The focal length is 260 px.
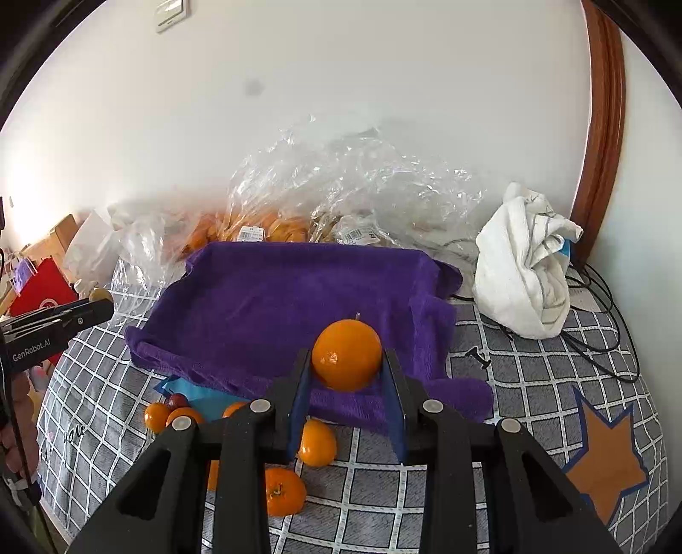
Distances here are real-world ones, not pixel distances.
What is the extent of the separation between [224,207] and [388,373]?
498 mm

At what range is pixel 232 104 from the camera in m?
0.351

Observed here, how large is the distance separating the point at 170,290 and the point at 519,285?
0.421 meters

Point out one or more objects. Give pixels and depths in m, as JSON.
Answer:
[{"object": "bed", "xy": [532, 409], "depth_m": 0.188}, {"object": "crumpled cloth", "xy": [524, 260], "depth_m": 0.240}, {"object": "towel", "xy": [298, 294], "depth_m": 0.325}]

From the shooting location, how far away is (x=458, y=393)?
0.590 feet

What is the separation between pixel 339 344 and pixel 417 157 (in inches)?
13.09

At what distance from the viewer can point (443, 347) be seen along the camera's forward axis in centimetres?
23.1

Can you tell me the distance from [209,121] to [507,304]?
0.560 m

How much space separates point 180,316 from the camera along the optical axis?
300mm

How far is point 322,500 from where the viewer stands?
159 millimetres

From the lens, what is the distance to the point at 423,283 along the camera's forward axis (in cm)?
28.9

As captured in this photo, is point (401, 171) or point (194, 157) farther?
point (194, 157)

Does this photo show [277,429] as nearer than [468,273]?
Yes

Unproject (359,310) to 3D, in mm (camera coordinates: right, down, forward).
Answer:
(15, 23, 299)

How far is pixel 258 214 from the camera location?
41.4cm

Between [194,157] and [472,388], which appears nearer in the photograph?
[472,388]

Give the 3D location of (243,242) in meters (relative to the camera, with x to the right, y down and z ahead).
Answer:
(-0.153, -0.072, 0.367)

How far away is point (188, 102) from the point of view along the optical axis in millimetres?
342
